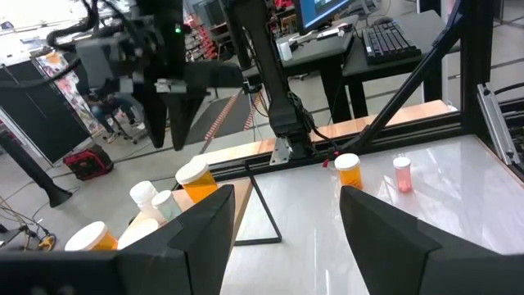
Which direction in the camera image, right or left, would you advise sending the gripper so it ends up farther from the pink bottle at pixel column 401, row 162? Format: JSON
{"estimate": "left"}
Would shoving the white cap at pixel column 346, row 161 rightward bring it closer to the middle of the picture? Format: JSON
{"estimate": "no"}
